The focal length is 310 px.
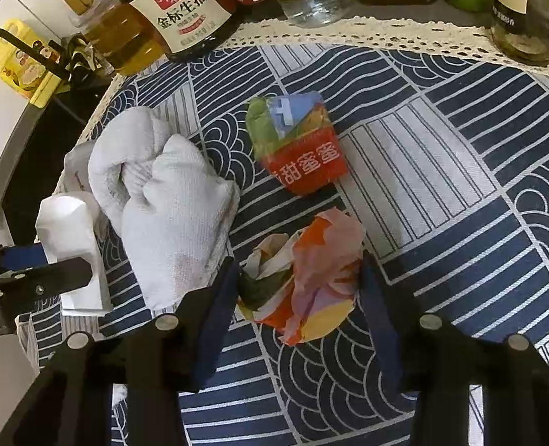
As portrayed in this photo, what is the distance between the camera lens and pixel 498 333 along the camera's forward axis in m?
0.106

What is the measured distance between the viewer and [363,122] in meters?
0.171

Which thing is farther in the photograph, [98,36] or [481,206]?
[98,36]

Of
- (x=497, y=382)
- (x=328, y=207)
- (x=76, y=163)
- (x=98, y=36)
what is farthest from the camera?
(x=98, y=36)

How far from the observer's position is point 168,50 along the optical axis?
273mm

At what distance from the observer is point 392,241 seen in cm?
14.4

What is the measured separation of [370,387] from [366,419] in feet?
0.055

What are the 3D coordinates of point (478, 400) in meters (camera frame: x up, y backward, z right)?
(-0.084, -0.100, 0.089)

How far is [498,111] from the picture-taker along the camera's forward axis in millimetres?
133

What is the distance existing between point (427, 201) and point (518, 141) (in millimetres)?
65

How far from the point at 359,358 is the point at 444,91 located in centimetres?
15.7

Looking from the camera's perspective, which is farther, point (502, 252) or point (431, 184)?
point (431, 184)

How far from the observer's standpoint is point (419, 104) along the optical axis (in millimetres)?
158

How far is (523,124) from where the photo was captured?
12.3cm

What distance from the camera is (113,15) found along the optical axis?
26.2 cm

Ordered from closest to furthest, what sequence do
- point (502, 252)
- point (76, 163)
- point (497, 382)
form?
point (497, 382), point (502, 252), point (76, 163)

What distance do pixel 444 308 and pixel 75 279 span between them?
201 millimetres

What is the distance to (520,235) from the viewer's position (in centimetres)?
11.3

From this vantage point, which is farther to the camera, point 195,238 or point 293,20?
point 293,20

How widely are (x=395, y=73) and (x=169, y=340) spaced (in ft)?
0.630

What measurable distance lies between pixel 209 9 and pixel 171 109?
0.342 ft

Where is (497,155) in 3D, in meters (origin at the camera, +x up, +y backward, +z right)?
(0.033, -0.128, 0.117)

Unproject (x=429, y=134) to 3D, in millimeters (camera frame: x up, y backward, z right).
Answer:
(47, -150, 85)
